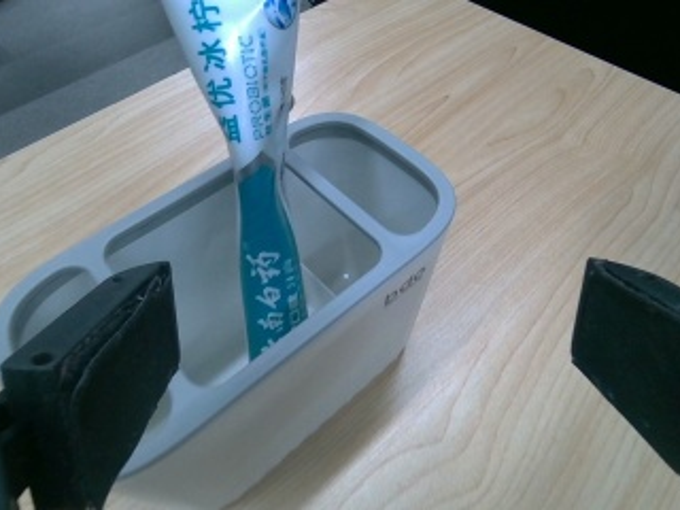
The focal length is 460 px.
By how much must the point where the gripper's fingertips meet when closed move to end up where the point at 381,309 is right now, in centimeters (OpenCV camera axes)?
(0.8, 1.1, 4.8)

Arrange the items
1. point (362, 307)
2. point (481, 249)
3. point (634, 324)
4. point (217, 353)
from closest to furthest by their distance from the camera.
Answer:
point (634, 324)
point (362, 307)
point (217, 353)
point (481, 249)

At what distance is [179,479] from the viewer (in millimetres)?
138

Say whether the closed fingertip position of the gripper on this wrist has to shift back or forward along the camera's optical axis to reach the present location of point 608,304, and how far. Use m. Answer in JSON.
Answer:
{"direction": "back", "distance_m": 0.028}

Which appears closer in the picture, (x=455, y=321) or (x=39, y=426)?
(x=39, y=426)

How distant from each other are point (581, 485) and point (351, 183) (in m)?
0.172

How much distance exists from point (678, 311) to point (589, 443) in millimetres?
182

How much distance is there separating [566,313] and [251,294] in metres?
0.186

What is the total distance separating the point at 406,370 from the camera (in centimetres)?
24.2

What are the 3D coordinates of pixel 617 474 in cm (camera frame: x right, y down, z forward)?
(12.7, 10.1, 21.4)

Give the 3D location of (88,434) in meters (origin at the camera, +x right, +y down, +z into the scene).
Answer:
(-0.035, 0.025, 0.063)

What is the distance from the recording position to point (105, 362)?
6.7cm

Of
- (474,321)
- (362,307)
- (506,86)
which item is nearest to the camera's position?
(362,307)

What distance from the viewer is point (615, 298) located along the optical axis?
0.084 meters

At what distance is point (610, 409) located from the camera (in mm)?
231

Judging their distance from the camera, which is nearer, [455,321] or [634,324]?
[634,324]

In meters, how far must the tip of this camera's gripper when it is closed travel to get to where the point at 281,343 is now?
0.034

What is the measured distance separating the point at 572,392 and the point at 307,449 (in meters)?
0.137

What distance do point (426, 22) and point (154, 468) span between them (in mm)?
442

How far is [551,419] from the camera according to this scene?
0.228 metres

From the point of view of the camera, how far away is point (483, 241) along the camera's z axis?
0.949ft

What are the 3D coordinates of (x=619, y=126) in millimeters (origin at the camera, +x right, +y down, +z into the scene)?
(211, -97, 352)

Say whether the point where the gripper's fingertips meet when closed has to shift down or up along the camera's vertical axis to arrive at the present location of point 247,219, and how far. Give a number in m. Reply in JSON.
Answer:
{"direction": "up", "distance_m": 0.019}

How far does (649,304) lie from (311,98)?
0.332m

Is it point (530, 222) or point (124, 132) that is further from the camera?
point (124, 132)

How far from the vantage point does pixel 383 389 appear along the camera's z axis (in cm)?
23.7

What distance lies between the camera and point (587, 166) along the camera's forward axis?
32.7 cm
